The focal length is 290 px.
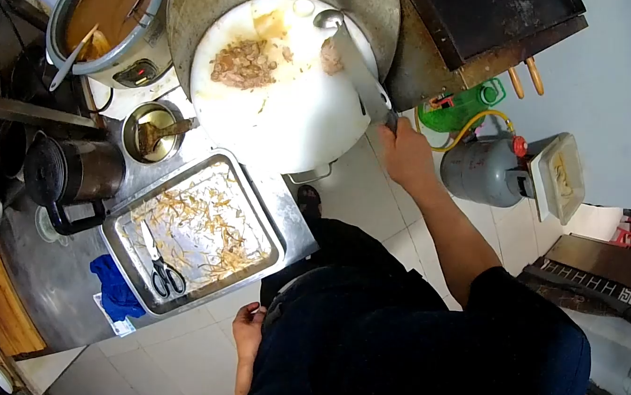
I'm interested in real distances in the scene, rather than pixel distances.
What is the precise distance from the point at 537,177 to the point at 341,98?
2.928 feet

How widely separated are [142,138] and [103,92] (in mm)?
176

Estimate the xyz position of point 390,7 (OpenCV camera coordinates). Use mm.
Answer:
(145, -344, 438)

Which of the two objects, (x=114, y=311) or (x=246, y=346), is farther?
(x=114, y=311)

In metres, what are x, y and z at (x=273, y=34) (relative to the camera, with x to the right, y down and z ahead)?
(-0.093, -0.361, 0.569)

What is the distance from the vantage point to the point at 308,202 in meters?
1.490

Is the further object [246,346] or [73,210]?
[73,210]

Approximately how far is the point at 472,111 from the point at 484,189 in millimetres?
369

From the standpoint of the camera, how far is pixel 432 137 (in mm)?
1560

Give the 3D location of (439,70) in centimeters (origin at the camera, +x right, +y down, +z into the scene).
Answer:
(21.9, -21.2, 43.3)

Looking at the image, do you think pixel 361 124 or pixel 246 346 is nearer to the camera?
pixel 246 346

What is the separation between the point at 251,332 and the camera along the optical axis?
53.8 cm

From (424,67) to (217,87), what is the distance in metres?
0.430

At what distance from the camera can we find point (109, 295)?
22.95 inches

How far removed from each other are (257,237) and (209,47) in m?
0.450

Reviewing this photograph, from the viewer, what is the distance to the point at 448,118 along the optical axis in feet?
4.375

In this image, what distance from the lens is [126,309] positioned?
0.619 metres

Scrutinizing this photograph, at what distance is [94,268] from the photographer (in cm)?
58.2

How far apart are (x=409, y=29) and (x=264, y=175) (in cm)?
42.9

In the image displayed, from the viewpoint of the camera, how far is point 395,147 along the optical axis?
45.2 cm

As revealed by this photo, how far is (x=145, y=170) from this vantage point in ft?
1.963
